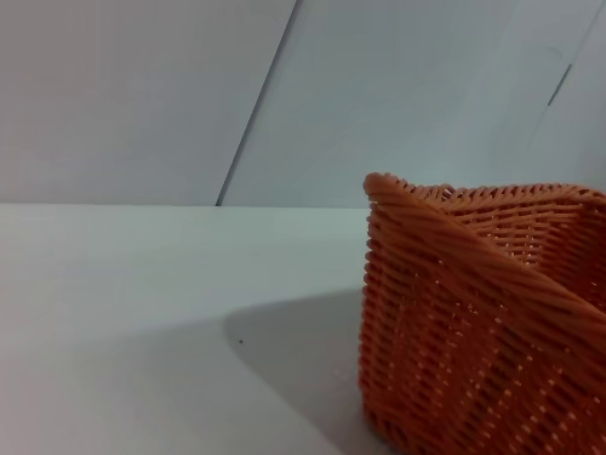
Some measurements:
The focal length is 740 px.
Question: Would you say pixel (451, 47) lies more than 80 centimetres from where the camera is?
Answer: No

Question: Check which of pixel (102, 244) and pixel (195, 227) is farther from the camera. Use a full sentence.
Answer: In terms of distance to the camera, between pixel (102, 244) and pixel (195, 227) the larger belongs to pixel (195, 227).

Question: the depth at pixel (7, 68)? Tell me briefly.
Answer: Measured from the camera, pixel (7, 68) is 31.6 centimetres away.

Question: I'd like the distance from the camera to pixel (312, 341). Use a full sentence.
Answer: The distance from the camera to pixel (312, 341) comes out to 35.4 centimetres.

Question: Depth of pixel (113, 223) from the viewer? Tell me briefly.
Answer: Looking through the camera, pixel (113, 223) is about 38.2 centimetres away.

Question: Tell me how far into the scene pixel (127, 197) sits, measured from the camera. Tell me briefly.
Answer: Pixel (127, 197) has a depth from the camera of 40.4 centimetres.

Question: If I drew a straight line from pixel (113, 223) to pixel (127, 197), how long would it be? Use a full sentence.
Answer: Taking depth into account, pixel (113, 223) and pixel (127, 197) are 2.7 centimetres apart.

